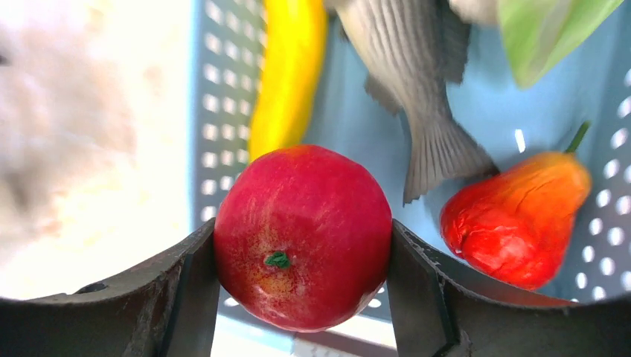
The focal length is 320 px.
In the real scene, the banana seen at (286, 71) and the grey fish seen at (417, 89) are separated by 75 mm, point to point.
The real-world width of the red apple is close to 67 mm.
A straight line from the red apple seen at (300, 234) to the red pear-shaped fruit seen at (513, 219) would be 108 mm long.
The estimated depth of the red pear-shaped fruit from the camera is 149 mm.
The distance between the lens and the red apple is 104 mm.
